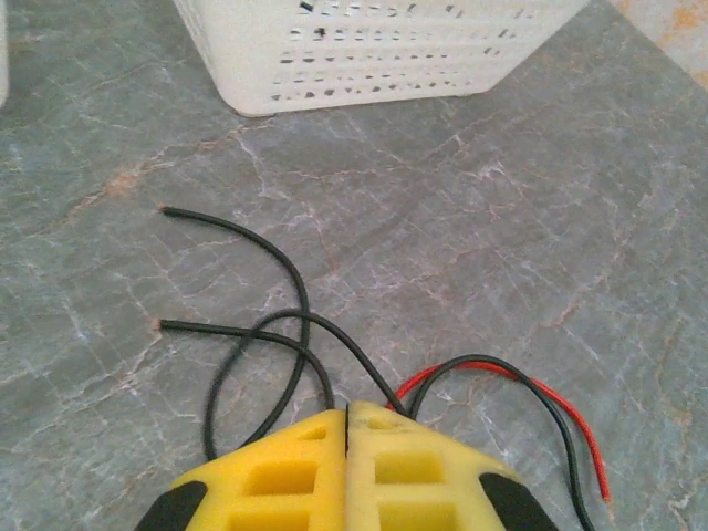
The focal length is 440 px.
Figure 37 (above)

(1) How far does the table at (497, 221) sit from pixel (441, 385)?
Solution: 10.9 cm
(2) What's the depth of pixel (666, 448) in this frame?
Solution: 19.9 cm
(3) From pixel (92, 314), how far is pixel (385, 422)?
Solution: 12.7 cm
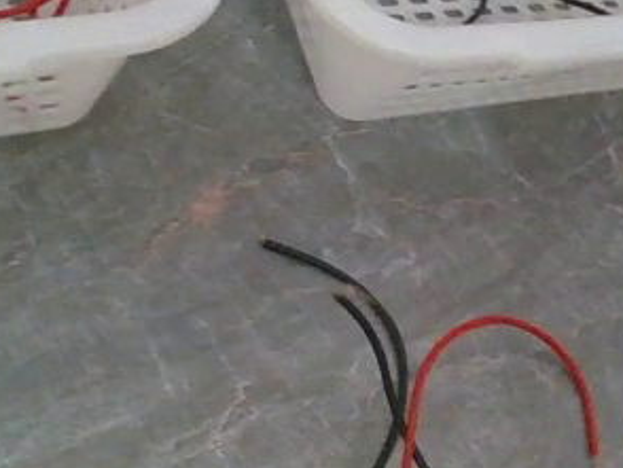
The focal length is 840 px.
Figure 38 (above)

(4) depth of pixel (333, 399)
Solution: 30.6 cm
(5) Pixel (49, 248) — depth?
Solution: 30.6 cm
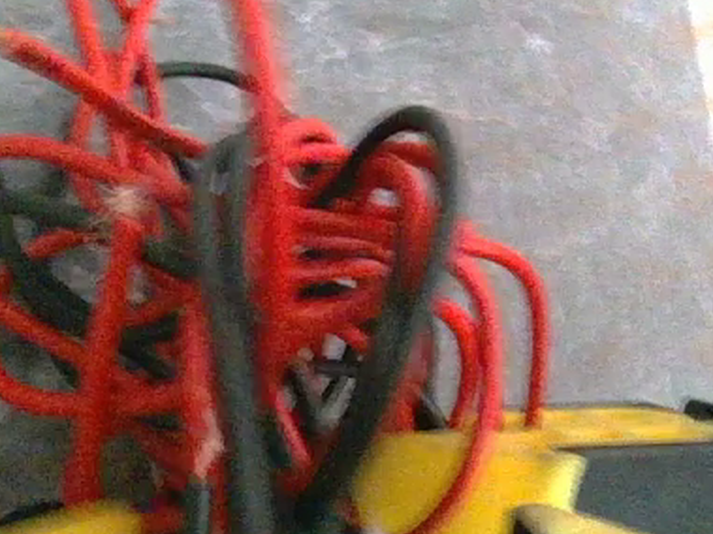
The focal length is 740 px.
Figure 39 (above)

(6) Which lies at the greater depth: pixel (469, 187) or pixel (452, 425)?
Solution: pixel (469, 187)
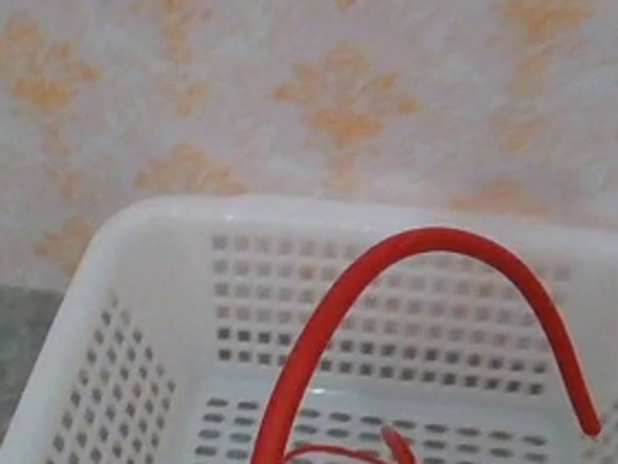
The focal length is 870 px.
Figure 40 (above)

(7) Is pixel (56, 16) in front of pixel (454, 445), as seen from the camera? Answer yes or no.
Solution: yes
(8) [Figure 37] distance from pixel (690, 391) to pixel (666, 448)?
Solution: 4.2 cm
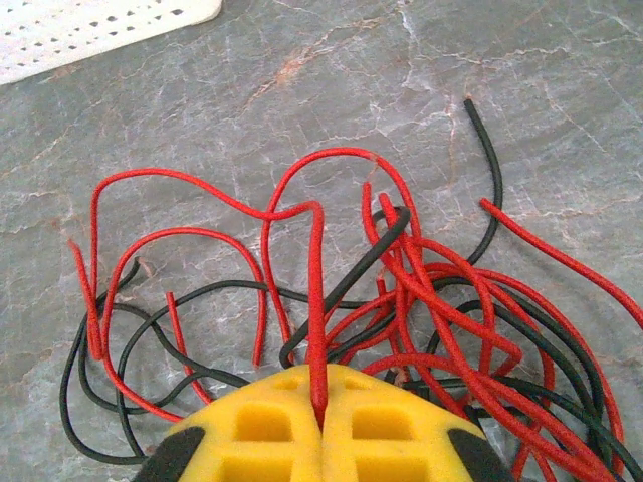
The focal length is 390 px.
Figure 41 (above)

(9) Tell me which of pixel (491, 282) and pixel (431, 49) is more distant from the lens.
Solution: pixel (431, 49)
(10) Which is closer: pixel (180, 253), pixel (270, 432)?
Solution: pixel (270, 432)
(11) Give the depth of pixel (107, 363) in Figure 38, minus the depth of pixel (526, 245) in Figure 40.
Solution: -9.2 cm
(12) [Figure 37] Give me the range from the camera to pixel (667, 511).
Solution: 18.3 cm
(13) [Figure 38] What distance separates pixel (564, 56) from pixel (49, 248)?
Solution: 19.1 cm
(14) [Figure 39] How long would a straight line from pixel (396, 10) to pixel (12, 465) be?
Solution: 18.0 cm
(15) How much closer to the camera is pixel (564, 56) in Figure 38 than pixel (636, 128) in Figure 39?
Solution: 17.5 cm
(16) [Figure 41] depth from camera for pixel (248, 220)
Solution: 19.4 cm
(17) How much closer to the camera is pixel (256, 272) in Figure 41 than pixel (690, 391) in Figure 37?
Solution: 3.6 cm
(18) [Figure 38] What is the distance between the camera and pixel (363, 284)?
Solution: 32.7 cm
